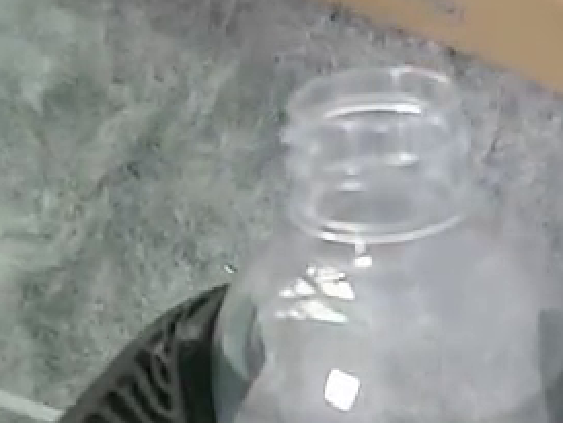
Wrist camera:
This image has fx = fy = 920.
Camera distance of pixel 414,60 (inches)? 9.6
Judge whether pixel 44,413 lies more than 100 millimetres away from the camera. yes
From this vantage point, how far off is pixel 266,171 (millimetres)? 243
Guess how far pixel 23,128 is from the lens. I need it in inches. 10.1
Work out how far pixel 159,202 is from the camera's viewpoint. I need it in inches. 9.7
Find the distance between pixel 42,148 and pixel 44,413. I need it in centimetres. 6.7
